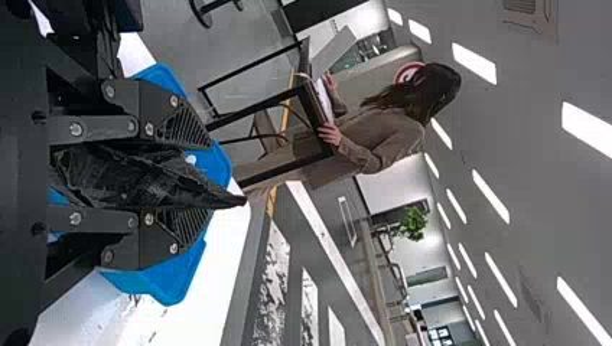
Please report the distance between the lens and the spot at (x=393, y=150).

142.5 centimetres.

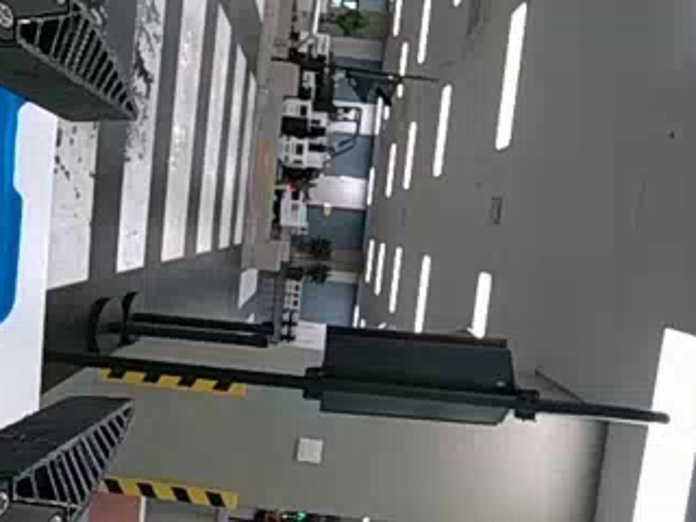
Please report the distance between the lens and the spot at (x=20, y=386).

55.3 centimetres.

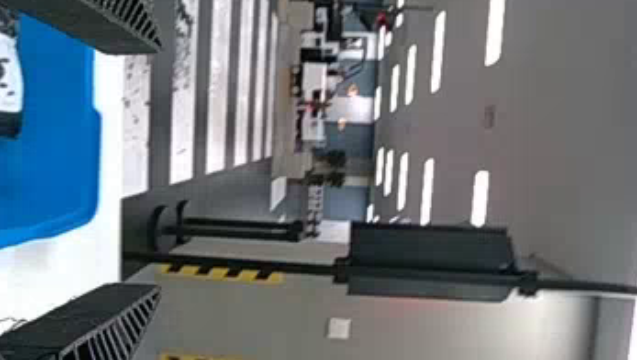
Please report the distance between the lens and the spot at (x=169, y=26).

241.8 centimetres.

